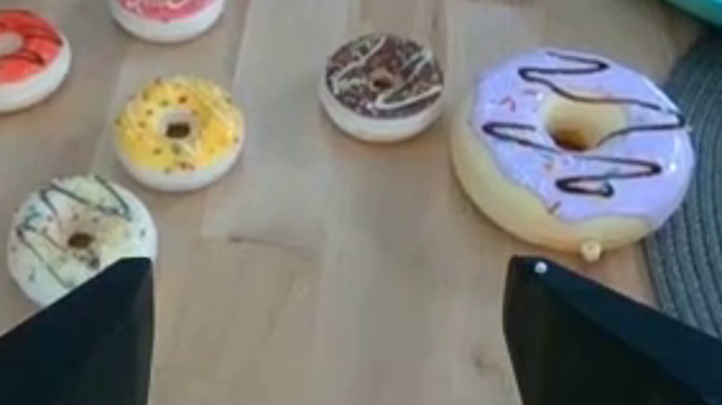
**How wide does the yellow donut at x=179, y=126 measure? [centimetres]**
4.6

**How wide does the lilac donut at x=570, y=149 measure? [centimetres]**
7.6

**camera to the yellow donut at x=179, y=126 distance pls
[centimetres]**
31.3

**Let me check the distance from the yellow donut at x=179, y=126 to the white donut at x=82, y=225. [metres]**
0.059

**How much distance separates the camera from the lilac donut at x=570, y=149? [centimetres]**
30.4

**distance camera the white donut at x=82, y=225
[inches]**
10.8

